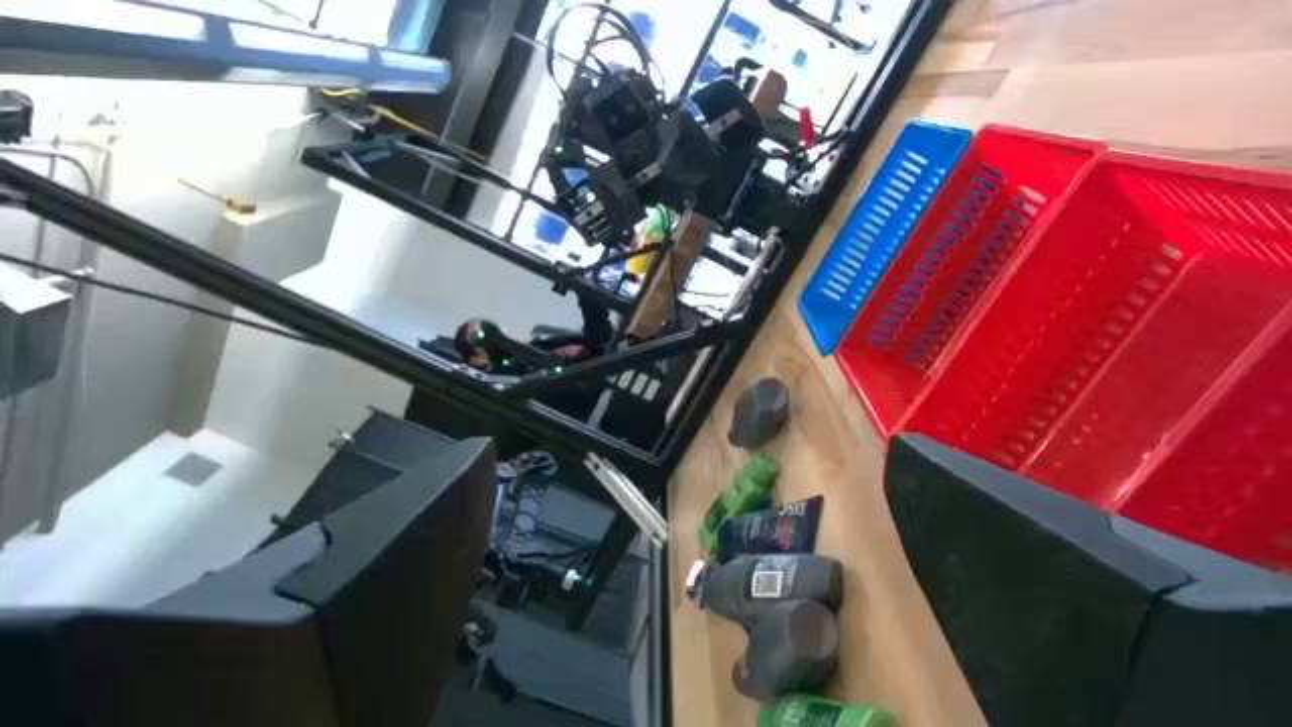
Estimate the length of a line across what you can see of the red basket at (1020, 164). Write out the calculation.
Actual size ≈ 15.3 cm
Edges: (854, 391), (1044, 135)
Size in the image = √((1044 − 854)² + (391 − 135)²) = 319 px
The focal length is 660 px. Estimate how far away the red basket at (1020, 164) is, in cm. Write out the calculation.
Depth = focal length × actual size ÷ size in the image = 660 × 15.3 ÷ 319 = 31.7 cm
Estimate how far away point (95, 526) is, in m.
3.173
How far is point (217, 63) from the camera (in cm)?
224.8
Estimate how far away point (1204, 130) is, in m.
0.285
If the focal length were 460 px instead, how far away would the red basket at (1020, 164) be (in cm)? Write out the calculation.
Depth = focal length × actual size ÷ size in the image = 460 × 15.3 ÷ 319 = 22.1 cm
